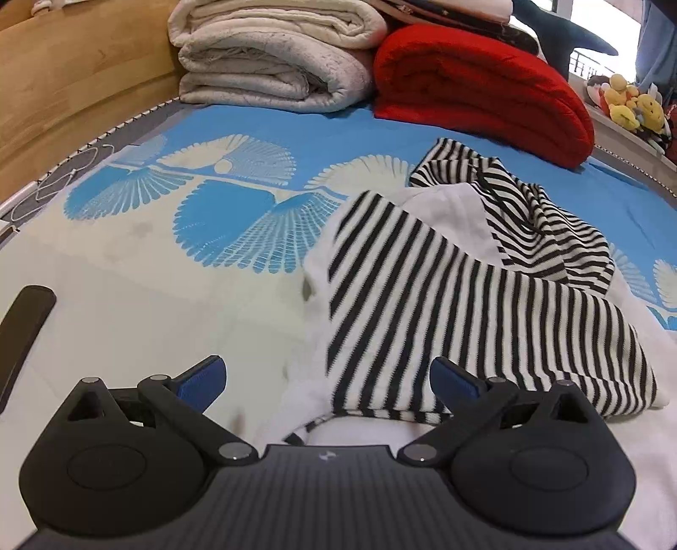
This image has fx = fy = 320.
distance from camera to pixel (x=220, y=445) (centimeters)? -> 6.1 centimeters.
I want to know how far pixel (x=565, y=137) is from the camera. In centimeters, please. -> 52.4 centimeters.
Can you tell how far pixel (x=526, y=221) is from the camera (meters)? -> 0.327 meters.
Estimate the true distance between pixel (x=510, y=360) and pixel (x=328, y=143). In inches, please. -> 18.3 inches.
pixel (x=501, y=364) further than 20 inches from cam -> No.
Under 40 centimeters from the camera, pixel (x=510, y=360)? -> Yes.
